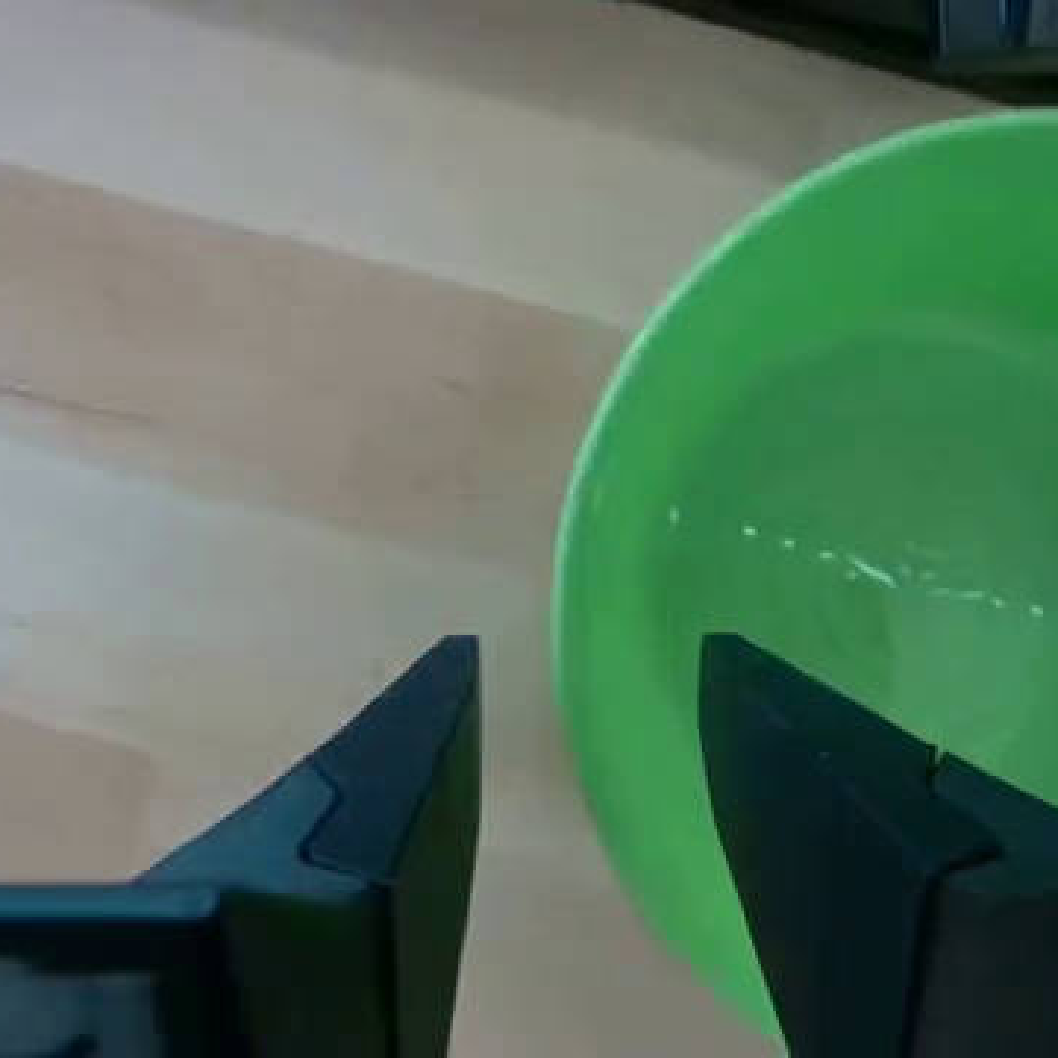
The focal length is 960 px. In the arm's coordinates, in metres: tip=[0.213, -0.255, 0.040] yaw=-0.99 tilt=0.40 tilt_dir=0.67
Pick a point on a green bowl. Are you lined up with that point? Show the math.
Green bowl: pixel (1027, 454)
Going straight down, the gripper lands at: (601, 662)
Offset right in the picture ~ 0.070 m
Offset up in the picture ~ 0.032 m
Picture right, in the arm's axes = (cos(yaw), sin(yaw)) = (cos(-0.99), sin(-0.99)) = (0.549, -0.836)
Picture up, in the arm's axes = (-sin(yaw), cos(yaw)) = (0.836, 0.549)
Move = offset right * picture right + offset up * picture up = 0.070 * (0.549, -0.836) + 0.032 * (0.836, 0.549) = (0.065, -0.041) m
New position = tip + move = (0.213, -0.255) + (0.065, -0.041) = (0.278, -0.296) m
Distance to move = sqrt(0.065**2 + (-0.041)**2) = 0.077 m
Lined up (within 0.02 m)? 0.077 >= 0.02, so no
